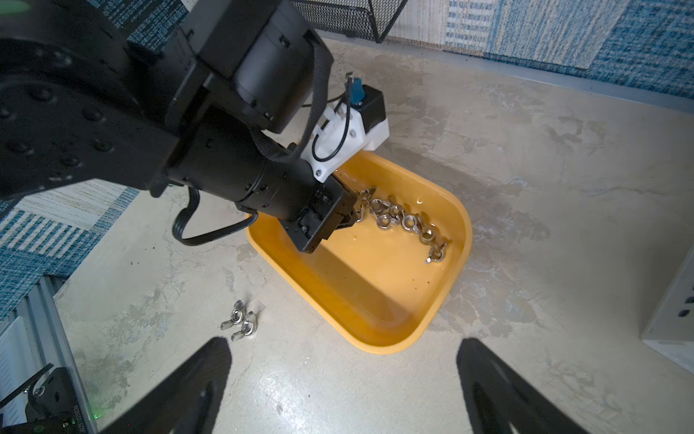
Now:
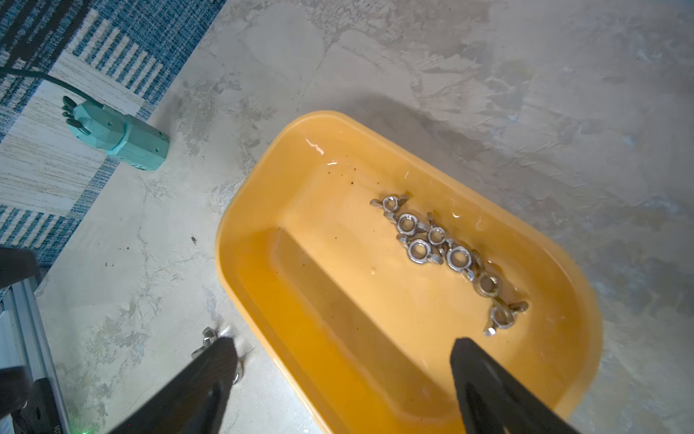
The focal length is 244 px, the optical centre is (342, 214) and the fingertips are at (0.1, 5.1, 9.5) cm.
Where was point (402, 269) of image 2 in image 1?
[374, 234]
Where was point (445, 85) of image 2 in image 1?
[397, 121]
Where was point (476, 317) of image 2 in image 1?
[421, 258]
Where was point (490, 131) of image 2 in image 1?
[426, 147]
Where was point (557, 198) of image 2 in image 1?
[465, 183]
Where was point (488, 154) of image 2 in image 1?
[425, 161]
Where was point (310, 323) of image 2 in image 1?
[315, 277]
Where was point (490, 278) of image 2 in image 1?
[428, 231]
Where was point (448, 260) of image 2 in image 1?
[402, 224]
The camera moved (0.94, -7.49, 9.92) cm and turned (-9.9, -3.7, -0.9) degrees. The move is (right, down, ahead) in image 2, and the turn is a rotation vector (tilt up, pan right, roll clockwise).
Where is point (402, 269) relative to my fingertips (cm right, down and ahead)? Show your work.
Same point in image 1: (374, 234)
Lens distortion: small
Corrected for the turn = (374, 234) rotated by (9.9, 3.7, 0.9) degrees = (390, 192)
Disparity in y = 192 - 269 = -77 px
Pixels from centre = 192 - 214 = -22 px
Depth = (focal length * move down - pixels from centre * move ahead) / disparity = (244 * (-7.49) - (-22) * 9.92) / (-77) = (-1827.56 - (-218.24)) / (-77) = -1609.32 / (-77) = 20.9 cm
Right of the camera ~ 5.2 cm
Down from the camera ~ 4.3 cm
Offset = (right, down, depth) - fingertips = (5.2, 4.3, 20.9) - (0.1, 5.1, 9.5) = (5.1, -0.8, 11.4) cm
Between the fingers? no
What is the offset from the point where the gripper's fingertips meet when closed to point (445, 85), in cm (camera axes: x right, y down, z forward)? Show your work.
Same point in image 1: (397, 121)
Lens distortion: small
Corrected for the turn = (397, 121) rotated by (9.9, 3.7, 0.9) degrees = (422, 68)
Disparity in x = 422 - 445 = -23 px
Pixels from centre = 422 - 342 = 80 px
Depth = (focal length * move right - pixels from centre * move ahead) / disparity = (244 * 0.94 - 80 * 9.92) / (-23) = (229.36 - 793.6) / (-23) = -564.24 / (-23) = 24.5 cm
Right of the camera ~ 10.4 cm
Down from the camera ~ -12.1 cm
Offset = (right, down, depth) - fingertips = (10.4, -12.1, 24.5) - (0.1, 5.1, 9.5) = (10.3, -17.2, 15.0) cm
Between the fingers? no
